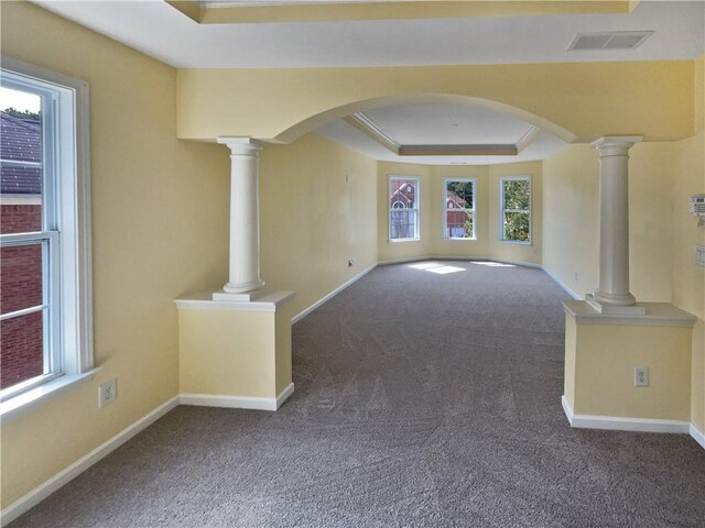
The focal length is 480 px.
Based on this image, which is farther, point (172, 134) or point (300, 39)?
point (172, 134)

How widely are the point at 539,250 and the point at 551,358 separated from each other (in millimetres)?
6810

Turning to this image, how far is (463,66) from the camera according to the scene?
120 inches

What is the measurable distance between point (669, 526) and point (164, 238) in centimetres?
307

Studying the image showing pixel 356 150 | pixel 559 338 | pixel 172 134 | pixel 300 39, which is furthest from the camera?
pixel 356 150

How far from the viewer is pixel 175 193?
10.6 feet

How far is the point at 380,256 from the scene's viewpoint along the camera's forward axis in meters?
11.0

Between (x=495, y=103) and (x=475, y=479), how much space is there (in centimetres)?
224

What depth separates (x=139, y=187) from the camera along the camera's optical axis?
2887 mm

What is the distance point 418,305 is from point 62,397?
4.83 metres

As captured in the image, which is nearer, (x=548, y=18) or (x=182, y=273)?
(x=548, y=18)

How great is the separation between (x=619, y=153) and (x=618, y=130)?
146 millimetres

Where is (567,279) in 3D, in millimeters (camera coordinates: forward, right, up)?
(7668, 3424, -254)

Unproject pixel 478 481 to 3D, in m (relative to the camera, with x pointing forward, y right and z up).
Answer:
(2.39, 0.63, -1.08)

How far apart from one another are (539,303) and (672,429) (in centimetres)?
388

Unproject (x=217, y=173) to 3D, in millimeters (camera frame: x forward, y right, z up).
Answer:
(3703, -1036, 698)

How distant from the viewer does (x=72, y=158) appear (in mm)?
2381

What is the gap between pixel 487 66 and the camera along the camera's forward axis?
3.02m

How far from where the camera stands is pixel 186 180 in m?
3.35

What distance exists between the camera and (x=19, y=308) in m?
2.23

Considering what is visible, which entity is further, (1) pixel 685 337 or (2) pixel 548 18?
(1) pixel 685 337

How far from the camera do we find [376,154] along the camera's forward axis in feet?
30.1

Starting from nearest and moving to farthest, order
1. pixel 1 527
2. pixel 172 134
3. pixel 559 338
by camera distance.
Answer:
1. pixel 1 527
2. pixel 172 134
3. pixel 559 338
